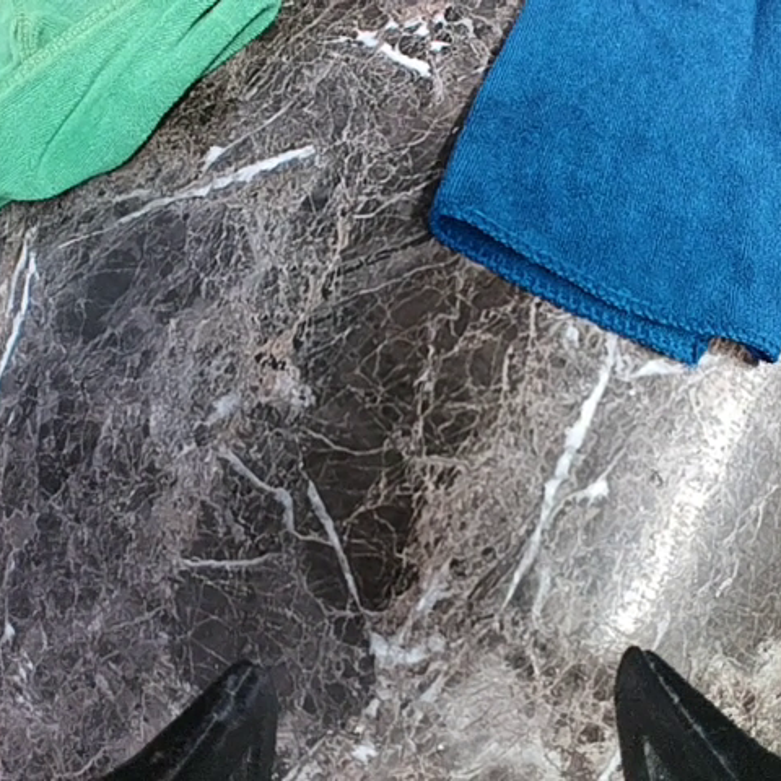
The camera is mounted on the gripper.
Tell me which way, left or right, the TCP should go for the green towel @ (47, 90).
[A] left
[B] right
[A]

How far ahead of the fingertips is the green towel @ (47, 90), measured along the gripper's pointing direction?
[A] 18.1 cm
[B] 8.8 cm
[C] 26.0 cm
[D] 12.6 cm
[D]

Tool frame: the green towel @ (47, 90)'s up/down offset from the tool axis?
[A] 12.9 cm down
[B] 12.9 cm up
[B]

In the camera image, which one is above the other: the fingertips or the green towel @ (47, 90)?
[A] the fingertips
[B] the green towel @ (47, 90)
[B]

